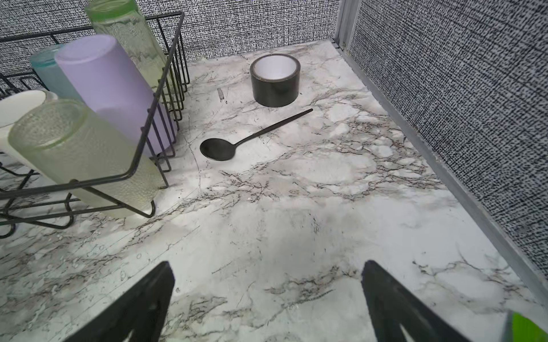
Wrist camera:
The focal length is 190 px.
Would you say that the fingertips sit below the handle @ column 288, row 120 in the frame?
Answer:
yes
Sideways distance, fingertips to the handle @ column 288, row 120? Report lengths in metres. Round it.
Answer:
0.03 to the right
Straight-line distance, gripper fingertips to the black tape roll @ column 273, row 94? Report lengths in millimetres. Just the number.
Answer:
300
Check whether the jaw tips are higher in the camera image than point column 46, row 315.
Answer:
yes
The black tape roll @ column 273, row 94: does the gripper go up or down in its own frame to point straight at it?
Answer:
up
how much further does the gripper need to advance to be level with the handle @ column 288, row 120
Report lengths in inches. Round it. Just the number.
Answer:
11
